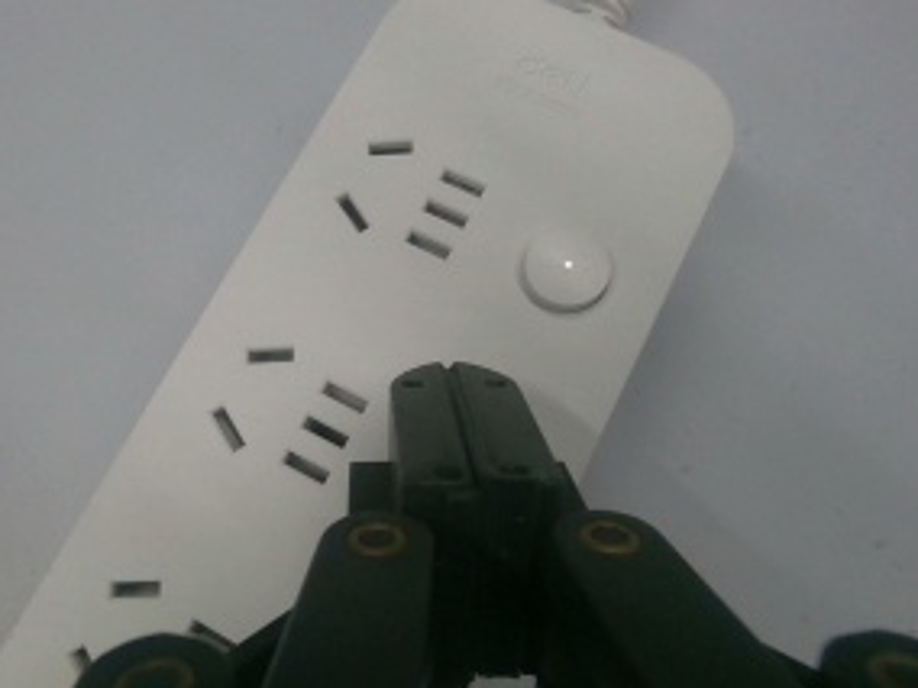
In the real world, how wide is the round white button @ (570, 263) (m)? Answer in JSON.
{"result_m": 0.014}
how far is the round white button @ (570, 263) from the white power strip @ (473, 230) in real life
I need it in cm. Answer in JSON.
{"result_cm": 1.7}
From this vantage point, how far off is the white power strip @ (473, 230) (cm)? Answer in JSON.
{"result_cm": 11.7}
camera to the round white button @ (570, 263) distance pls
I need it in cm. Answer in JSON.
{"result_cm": 11.4}
